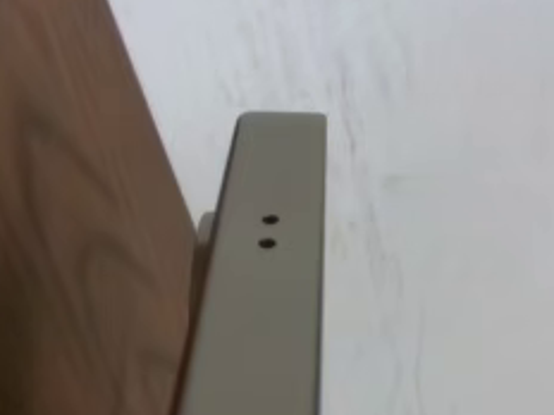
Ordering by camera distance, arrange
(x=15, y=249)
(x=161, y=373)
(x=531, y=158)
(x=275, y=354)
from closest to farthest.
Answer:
(x=275, y=354), (x=15, y=249), (x=531, y=158), (x=161, y=373)

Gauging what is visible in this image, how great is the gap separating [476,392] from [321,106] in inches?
11.51

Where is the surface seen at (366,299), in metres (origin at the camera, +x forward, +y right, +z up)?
(0.606, 0.069, -0.072)

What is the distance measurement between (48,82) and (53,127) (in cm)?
2.6

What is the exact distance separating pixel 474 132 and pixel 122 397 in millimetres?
292

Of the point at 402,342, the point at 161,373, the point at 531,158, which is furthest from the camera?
the point at 402,342

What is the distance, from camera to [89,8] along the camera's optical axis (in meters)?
0.48

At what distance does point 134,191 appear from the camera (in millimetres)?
529

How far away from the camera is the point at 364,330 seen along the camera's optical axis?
24.87 inches

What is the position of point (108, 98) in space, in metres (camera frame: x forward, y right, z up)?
(0.498, -0.107, 0.068)

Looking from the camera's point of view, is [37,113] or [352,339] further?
[352,339]

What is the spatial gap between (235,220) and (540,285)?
0.47 meters

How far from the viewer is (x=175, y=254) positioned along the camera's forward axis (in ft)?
1.92

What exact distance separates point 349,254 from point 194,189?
0.12 m

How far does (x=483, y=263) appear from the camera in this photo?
54.1 cm

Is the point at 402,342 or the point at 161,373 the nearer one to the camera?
the point at 161,373

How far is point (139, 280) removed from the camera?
0.54m

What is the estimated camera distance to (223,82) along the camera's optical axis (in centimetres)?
50.8

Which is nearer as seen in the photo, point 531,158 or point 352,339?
point 531,158

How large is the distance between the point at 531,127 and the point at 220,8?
0.641 ft

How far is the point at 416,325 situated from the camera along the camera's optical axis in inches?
23.86

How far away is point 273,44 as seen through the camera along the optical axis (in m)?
0.48

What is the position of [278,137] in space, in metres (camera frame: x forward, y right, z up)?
(0.129, 0.000, 0.011)
